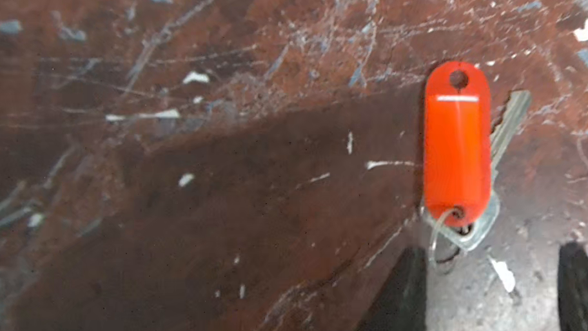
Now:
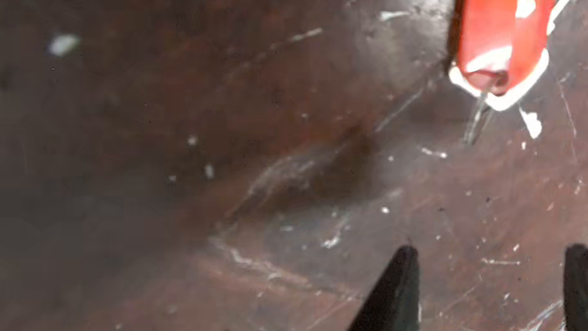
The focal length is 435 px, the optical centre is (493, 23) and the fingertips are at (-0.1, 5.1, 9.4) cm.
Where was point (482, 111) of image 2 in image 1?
[454, 252]
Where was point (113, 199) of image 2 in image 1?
[175, 309]
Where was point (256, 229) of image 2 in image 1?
out of view
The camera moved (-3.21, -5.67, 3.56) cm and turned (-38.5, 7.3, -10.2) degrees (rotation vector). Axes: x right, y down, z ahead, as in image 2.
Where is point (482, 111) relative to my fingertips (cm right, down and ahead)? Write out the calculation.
Same point in image 1: (454, 252)
Lens distortion: small
With the camera's turn undone = (454, 252) rotated by (38.5, -7.3, 10.2) degrees = (390, -72)
Parallax in y = -72 − 111 = -183 px
Pixels from centre = -72 − 23 = -95 px
Depth = (focal length × move down − pixels from centre × move ahead) / parallax = (435 × (-5.67) − (-95) × 3.56) / (-183) = (-2466.45 − (-338.2)) / (-183) = -2128.25 / (-183) = 11.6 cm
Right of the camera = (x − centre x) × depth / focal length = (482 − 493) × 11.6 / 435 = -0.3 cm
Down from the camera = (y − centre y) × depth / focal length = (111 − 23) × 11.6 / 435 = 2.3 cm
Offset = (right, down, depth) − fingertips = (-0.3, 2.3, 11.6) − (-0.1, 5.1, 9.4) = (-0.2, -2.8, 2.2) cm
Would the fingertips close on that exact spot? no
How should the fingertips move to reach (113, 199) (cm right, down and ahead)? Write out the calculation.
Same point in image 1: (175, 309)
Lens distortion: small
With the camera's turn undone = (175, 309) rotated by (38.5, -7.3, 10.2) degrees = (116, -65)
Parallax in y = -65 − 199 = -264 px
Pixels from centre = -65 − 23 = -88 px
Depth = (focal length × move down − pixels from centre × move ahead) / parallax = (435 × (-5.67) − (-88) × 3.56) / (-264) = (-2466.45 − (-313.28)) / (-264) = -2153.17 / (-264) = 8.2 cm
Right of the camera ≈ -7.2 cm
Down from the camera ≈ 3.1 cm
Offset = (right, down, depth) − fingertips = (-7.2, 3.1, 8.2) − (-0.1, 5.1, 9.4) = (-7.1, -2.0, -1.2) cm
Would the fingertips close on that exact spot? no
